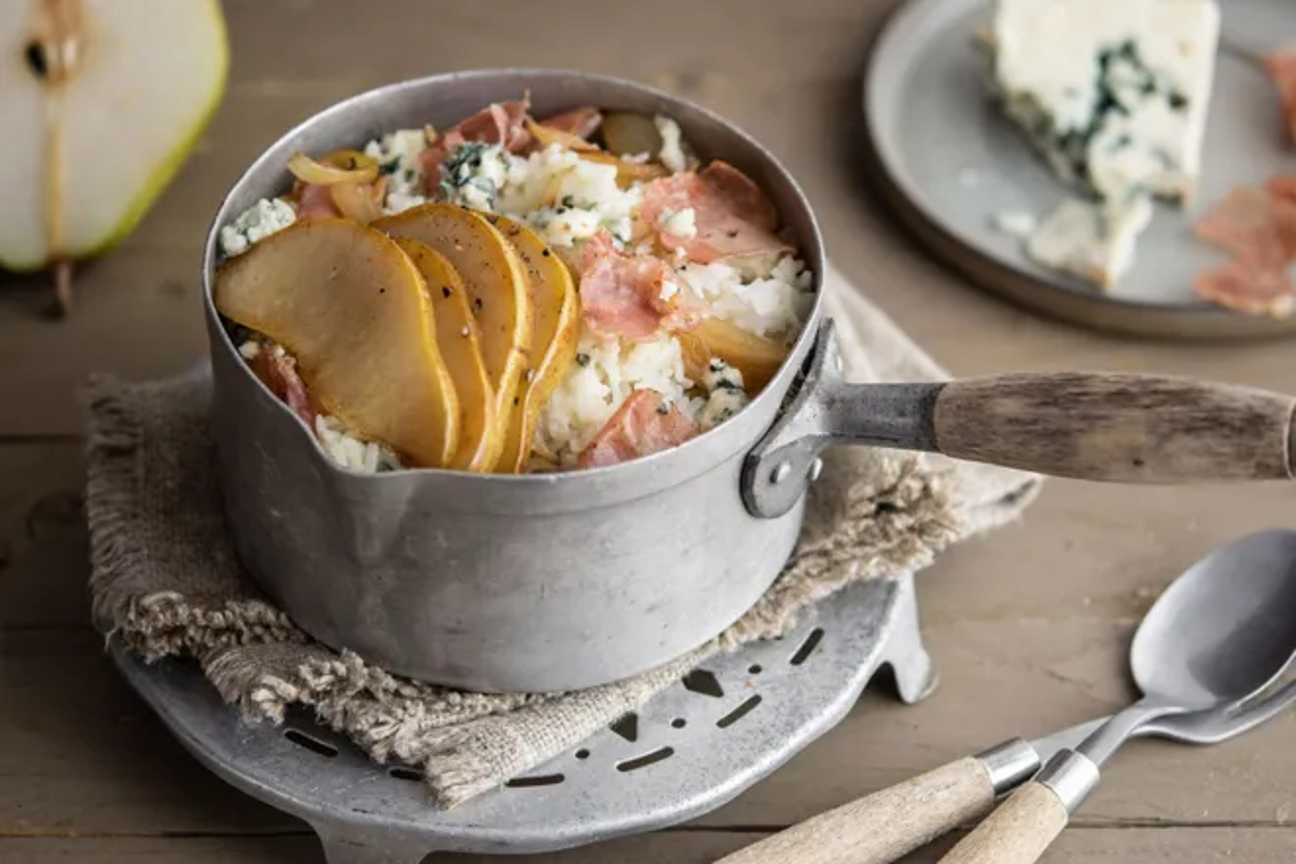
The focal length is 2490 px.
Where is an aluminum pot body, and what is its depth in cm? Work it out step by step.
Location: (499, 529)
Opposite edges: (328, 110), (599, 682)
Size in the image = √((599 − 328)² + (682 − 110)²) = 633 px
True size ≈ 16.2 cm
Distance from the camera = focal length × true size ÷ size in the image = 2490 × 16.2 ÷ 633 = 63.7 cm
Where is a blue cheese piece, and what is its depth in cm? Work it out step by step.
Location: (1092, 238)
Opposite edges: (1027, 254), (1151, 218)
Size in the image = √((1151 − 1027)² + (254 − 218)²) = 129 px
True size ≈ 4.4 cm
Distance from the camera = focal length × true size ÷ size in the image = 2490 × 4.4 ÷ 129 = 84.9 cm
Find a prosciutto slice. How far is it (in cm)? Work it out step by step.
Location: (715, 215)
Opposite edges: (645, 195), (790, 246)
Size in the image = √((790 − 645)² + (246 − 195)²) = 154 px
True size ≈ 4.3 cm
Distance from the camera = focal length × true size ÷ size in the image = 2490 × 4.3 ÷ 154 = 69.5 cm
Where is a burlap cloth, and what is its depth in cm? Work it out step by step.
Location: (448, 727)
Opposite edges: (95, 609), (1029, 499)
Size in the image = √((1029 − 95)² + (609 − 499)²) = 940 px
True size ≈ 26.1 cm
Distance from the camera = focal length × true size ÷ size in the image = 2490 × 26.1 ÷ 940 = 69.1 cm
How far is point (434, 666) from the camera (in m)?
0.650
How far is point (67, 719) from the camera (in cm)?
69.1
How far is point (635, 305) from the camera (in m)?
0.653
